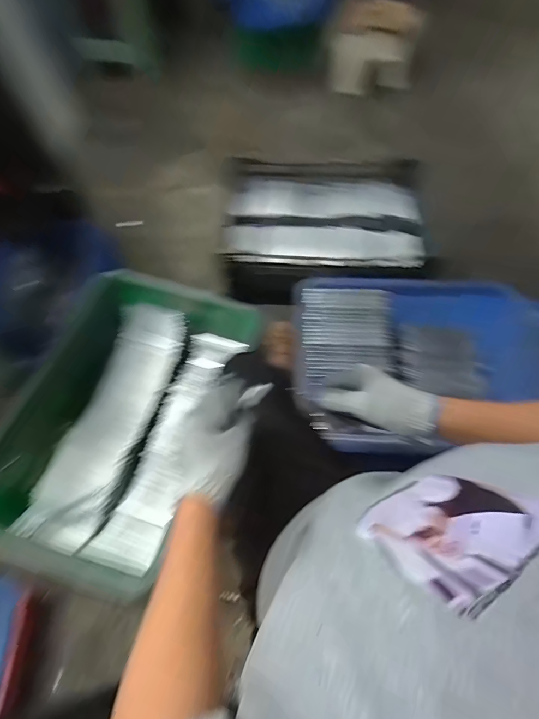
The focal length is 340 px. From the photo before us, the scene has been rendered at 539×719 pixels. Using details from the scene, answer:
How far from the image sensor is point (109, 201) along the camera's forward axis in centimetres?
119.4

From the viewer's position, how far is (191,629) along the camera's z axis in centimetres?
25.2

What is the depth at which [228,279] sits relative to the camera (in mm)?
1084

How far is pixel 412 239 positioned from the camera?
106.9 cm

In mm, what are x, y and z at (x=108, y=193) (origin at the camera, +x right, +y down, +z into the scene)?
(-553, -570, 1181)

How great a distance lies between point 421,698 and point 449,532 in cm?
10.3

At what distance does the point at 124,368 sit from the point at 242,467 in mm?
653

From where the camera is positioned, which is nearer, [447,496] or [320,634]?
[320,634]

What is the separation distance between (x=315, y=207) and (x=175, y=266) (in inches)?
24.34

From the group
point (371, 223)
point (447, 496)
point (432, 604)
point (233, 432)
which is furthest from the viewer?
point (371, 223)

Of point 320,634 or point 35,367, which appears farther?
point 35,367

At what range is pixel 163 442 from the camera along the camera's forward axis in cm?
85.5

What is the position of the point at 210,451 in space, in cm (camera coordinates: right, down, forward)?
(-5.9, 9.2, 34.5)

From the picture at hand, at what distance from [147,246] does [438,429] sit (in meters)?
1.274

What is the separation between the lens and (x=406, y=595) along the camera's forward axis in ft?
0.610

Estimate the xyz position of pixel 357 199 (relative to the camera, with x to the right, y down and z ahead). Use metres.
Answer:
(0.275, -0.503, 1.081)

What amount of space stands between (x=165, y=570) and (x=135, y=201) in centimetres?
127.9

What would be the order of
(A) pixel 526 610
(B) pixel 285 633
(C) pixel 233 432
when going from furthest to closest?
(C) pixel 233 432 > (B) pixel 285 633 > (A) pixel 526 610

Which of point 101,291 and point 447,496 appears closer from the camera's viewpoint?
point 447,496

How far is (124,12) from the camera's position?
1.366 meters

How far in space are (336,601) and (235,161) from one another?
1.137 metres

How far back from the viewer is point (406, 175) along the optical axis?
45.32 inches

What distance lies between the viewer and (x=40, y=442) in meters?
0.821
